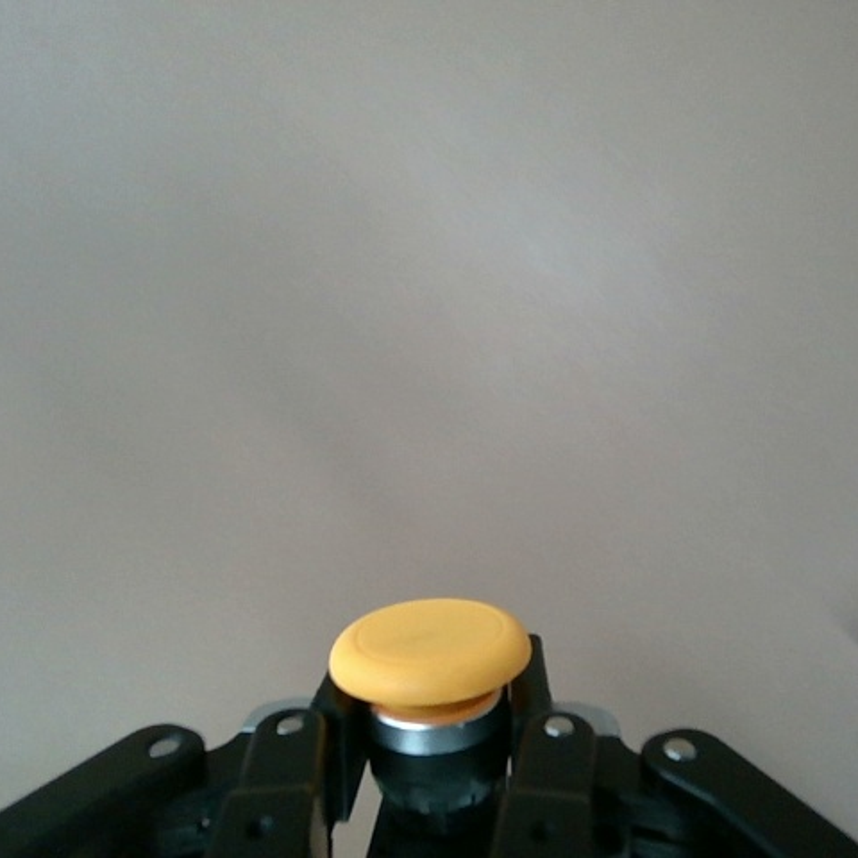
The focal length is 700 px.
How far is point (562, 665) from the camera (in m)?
0.40
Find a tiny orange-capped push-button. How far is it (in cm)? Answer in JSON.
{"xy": [429, 660], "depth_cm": 12.3}
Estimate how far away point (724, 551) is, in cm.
37.7
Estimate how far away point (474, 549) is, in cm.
41.5
